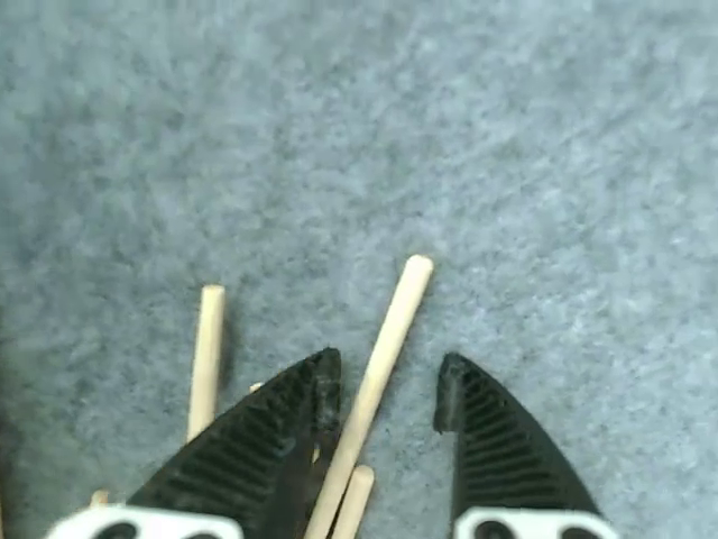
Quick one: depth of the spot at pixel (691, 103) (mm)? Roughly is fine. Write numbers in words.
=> ninety-seven millimetres
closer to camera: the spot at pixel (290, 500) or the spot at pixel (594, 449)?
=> the spot at pixel (290, 500)
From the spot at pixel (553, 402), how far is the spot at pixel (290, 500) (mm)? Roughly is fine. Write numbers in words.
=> sixty-six millimetres
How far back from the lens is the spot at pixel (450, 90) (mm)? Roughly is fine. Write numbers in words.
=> ninety-nine millimetres
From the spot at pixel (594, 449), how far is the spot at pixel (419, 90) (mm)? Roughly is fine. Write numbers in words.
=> ninety-five millimetres
